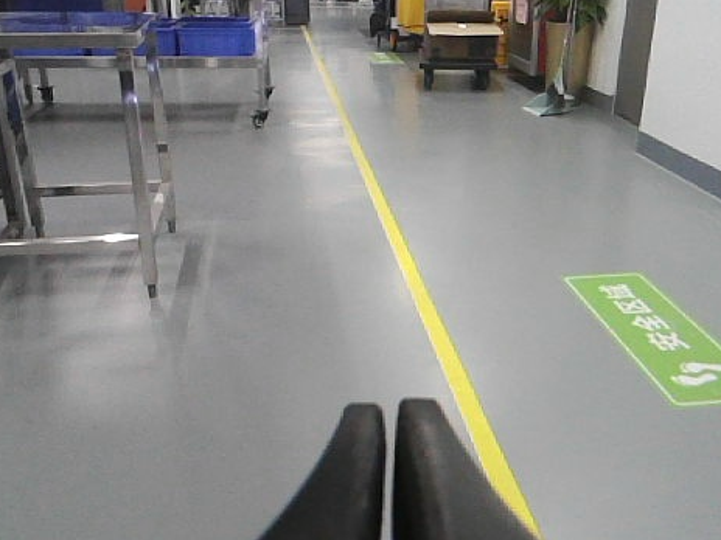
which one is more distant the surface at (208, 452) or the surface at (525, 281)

surface at (525, 281)

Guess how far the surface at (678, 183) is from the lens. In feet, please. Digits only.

11.3

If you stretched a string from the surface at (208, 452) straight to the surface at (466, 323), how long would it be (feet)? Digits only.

2.8

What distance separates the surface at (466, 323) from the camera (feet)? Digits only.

7.2

